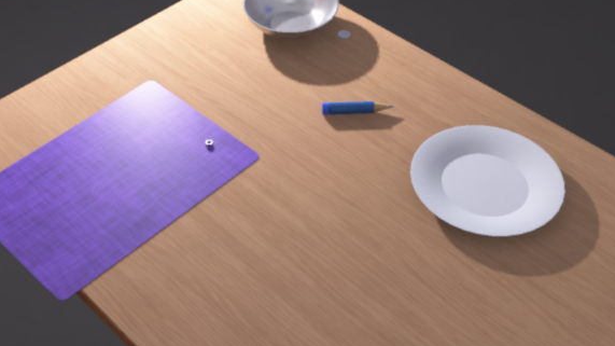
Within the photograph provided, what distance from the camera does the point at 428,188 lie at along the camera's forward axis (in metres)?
1.181

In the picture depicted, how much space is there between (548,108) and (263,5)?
1.420 meters

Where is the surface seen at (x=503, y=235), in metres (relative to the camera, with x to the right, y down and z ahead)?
(0.257, 0.082, 1.117)

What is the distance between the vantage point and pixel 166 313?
1044mm

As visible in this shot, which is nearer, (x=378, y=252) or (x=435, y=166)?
(x=378, y=252)

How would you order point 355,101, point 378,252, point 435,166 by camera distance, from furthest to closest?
point 355,101, point 435,166, point 378,252

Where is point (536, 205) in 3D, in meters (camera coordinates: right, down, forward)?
(0.314, 0.044, 1.166)

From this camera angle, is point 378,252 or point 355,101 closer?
point 378,252

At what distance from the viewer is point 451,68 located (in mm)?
1380

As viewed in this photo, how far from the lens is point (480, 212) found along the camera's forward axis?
3.814ft

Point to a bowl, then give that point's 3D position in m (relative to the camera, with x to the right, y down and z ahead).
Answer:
(290, 7), at (-0.031, -0.296, 1.483)

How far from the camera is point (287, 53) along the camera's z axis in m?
1.402

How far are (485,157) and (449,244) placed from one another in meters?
0.172

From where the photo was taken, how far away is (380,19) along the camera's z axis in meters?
2.923

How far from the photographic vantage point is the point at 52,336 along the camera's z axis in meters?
2.022

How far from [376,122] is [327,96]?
0.094 metres

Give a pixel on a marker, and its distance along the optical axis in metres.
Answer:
(352, 108), 1.288 metres

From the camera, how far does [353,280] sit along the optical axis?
1.084 meters

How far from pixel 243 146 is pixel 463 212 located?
1.099ft

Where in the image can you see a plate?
[487, 180]
